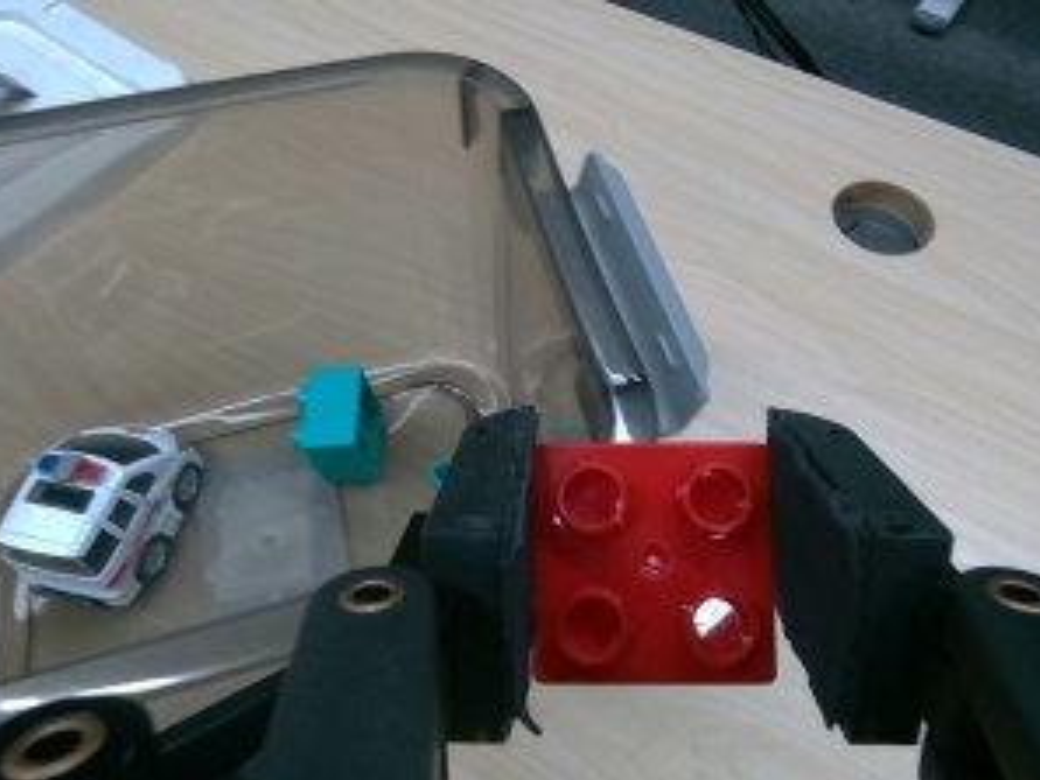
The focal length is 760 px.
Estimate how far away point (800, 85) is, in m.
0.421
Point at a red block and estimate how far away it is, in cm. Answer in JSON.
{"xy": [653, 564], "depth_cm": 9.4}
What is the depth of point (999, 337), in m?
0.336
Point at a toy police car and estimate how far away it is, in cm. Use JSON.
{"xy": [103, 505], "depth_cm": 24.2}
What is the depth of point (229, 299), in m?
0.275
